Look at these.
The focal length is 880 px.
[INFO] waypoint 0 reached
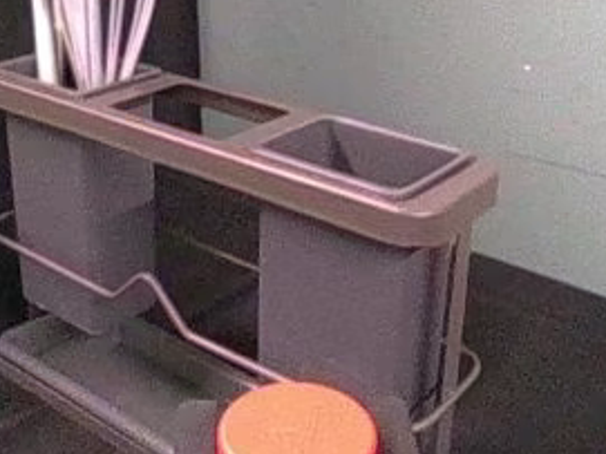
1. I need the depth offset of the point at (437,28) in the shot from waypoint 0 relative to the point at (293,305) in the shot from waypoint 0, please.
Something like 21.8 inches.
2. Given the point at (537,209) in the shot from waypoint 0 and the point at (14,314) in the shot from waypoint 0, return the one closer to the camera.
The point at (14,314) in the shot from waypoint 0 is nearer the lens.
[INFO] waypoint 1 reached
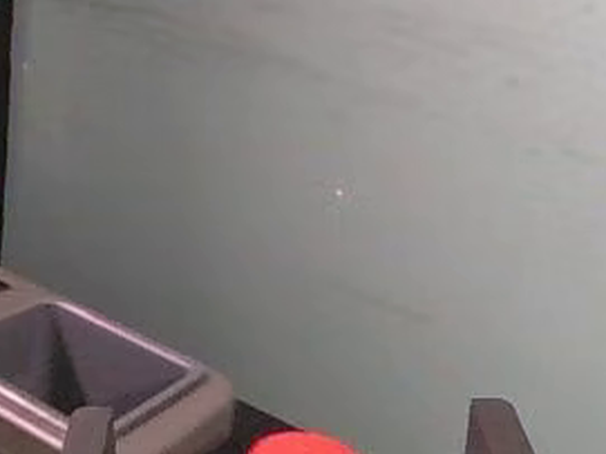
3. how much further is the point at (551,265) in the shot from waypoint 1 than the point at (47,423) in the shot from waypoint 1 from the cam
The gap is 20.5 inches.
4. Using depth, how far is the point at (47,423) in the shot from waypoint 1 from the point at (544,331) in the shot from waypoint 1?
I'd say 23.7 inches.
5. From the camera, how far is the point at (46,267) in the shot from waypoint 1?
The depth is 40.6 inches.
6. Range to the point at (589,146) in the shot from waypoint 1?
Roughly 27.9 inches.
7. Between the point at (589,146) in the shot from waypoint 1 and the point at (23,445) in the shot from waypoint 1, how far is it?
Estimated: 22.7 inches.
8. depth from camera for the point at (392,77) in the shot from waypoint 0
Roughly 36.9 inches from the viewpoint.
